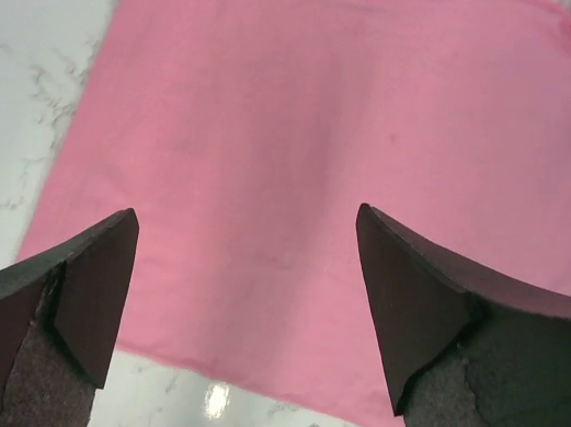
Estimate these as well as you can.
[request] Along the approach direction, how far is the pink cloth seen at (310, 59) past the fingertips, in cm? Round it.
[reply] 23 centimeters or so.
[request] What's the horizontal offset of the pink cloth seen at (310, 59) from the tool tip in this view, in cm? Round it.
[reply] It's 6 centimeters to the right.
